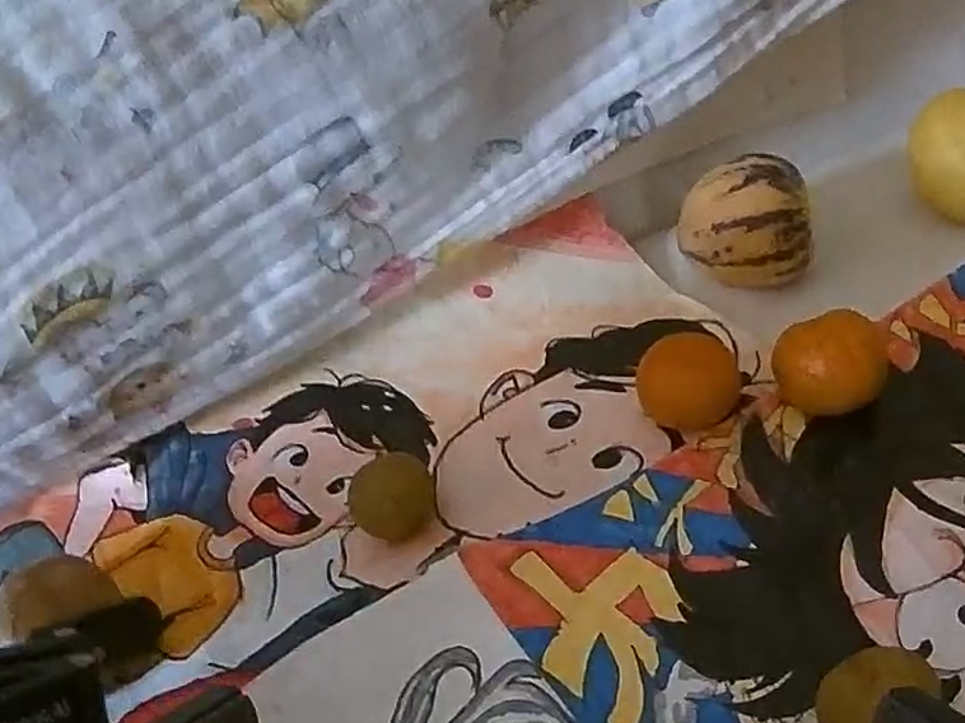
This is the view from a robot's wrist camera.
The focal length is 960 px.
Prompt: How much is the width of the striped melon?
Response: approximately 4.9 cm

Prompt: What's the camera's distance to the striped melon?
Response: approximately 33.6 cm

